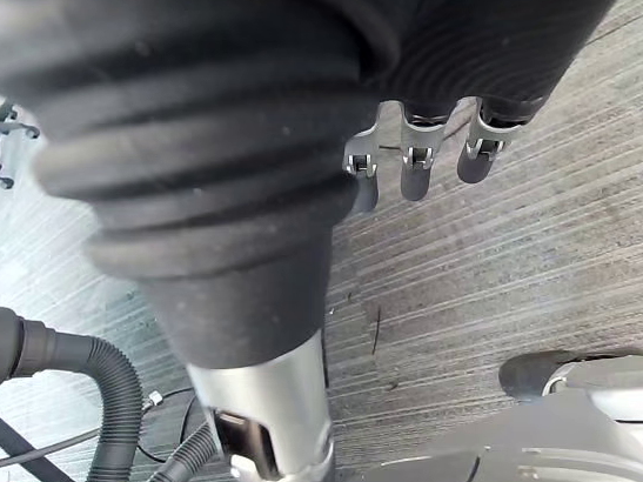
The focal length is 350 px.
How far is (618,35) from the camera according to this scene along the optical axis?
0.56 metres

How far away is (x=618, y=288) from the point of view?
0.49 m

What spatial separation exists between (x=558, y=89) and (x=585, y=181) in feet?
0.55

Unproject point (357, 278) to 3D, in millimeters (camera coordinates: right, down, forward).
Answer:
(74, 76, 708)

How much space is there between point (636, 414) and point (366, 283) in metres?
0.49

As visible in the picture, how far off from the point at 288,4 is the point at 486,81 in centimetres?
6.3

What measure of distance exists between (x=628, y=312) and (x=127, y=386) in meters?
0.79

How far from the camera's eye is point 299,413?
0.204ft

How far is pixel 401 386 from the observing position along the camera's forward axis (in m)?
0.61

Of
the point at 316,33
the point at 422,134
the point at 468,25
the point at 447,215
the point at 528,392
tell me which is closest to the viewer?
the point at 316,33

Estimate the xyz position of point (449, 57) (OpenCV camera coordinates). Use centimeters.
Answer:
(2.7, -3.9, 7.8)

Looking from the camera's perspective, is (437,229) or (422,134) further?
(437,229)

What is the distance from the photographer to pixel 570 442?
114 millimetres

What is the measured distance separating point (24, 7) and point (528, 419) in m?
0.18

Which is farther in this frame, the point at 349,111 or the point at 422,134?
the point at 422,134

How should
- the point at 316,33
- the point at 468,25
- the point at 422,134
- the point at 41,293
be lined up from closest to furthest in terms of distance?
the point at 316,33 < the point at 468,25 < the point at 422,134 < the point at 41,293

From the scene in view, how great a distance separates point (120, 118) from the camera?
4.5cm

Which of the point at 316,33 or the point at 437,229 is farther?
the point at 437,229

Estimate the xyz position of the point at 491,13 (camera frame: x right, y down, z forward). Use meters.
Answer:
(0.031, -0.041, 0.067)

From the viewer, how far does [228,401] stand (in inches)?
2.31

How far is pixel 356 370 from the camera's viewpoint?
664 mm

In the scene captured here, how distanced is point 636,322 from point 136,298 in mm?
1162

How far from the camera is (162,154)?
0.150 ft
